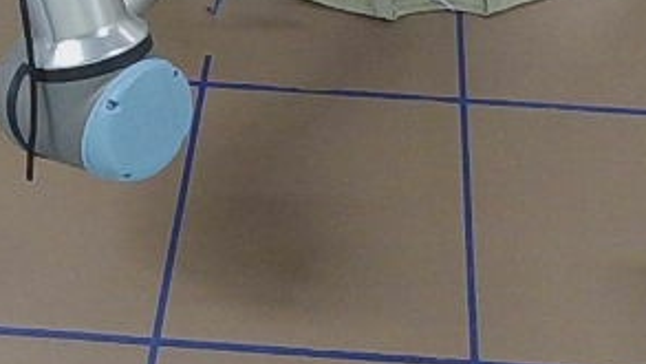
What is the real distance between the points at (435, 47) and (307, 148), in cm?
28.1
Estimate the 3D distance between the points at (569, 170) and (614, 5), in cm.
34.3
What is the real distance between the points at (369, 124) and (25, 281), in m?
0.522
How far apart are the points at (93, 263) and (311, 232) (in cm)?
29.3
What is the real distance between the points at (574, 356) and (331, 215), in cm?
35.6
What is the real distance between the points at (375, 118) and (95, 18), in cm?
58.7
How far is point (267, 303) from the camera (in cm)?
104.9
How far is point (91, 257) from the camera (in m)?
1.084
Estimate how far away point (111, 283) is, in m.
1.062
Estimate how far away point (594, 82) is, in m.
1.256
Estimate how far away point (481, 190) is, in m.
1.147
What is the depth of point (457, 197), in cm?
113.7
